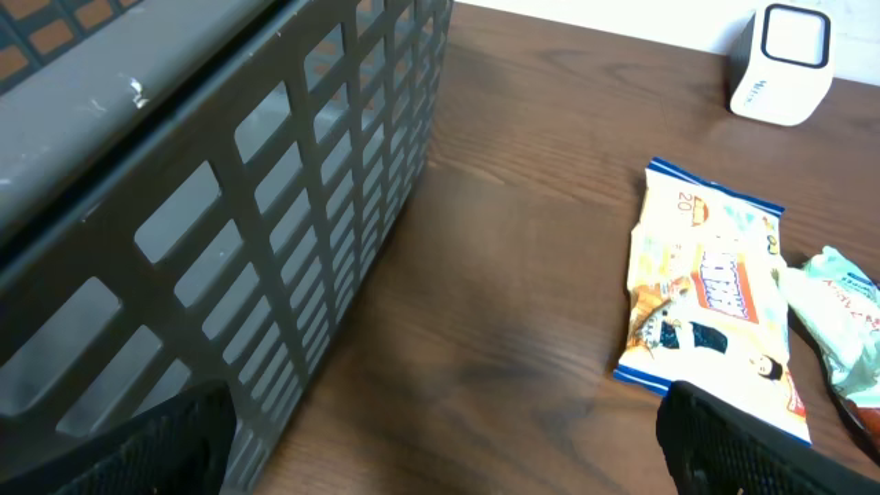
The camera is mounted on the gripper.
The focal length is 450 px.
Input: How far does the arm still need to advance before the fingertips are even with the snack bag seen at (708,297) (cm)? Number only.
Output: 21.8
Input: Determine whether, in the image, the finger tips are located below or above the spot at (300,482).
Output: above
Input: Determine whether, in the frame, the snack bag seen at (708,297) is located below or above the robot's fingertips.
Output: above
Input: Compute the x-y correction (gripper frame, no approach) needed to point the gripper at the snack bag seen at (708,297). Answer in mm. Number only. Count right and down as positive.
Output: (203, 111)
